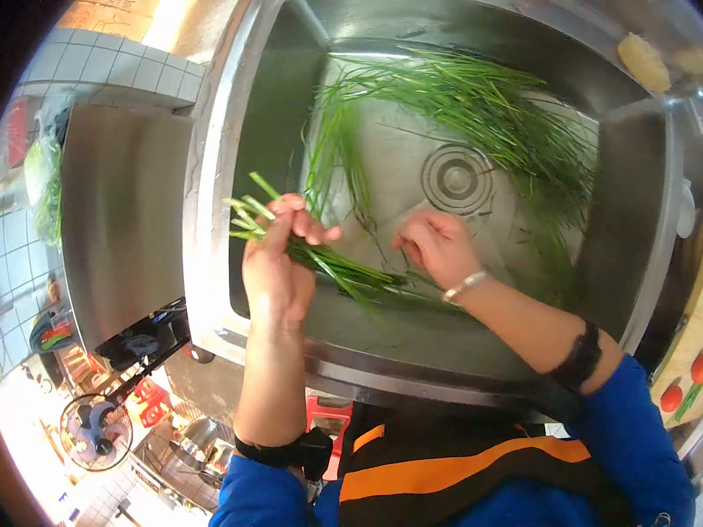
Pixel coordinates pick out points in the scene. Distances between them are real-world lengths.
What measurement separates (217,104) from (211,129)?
1.26 inches

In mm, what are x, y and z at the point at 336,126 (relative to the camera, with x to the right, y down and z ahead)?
(-26, -203, 363)

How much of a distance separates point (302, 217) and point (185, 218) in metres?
0.171

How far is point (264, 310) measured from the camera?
8.32 inches

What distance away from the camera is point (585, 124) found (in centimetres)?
26.5

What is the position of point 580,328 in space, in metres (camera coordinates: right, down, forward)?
(0.221, 0.061, 0.186)

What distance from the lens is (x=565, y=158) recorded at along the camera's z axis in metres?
0.289

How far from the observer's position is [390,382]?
0.280 m

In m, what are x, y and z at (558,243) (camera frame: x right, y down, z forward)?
(0.313, -0.035, 0.323)

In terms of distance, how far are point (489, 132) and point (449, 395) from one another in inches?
13.90

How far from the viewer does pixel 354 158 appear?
374 millimetres

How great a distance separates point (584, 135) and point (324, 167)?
0.423 meters

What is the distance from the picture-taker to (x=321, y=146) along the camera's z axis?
376 millimetres

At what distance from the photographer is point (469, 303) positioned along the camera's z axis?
0.236m

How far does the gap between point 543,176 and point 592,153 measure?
0.118 m

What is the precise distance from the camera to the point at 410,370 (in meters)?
0.275

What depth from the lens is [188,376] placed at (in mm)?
1549
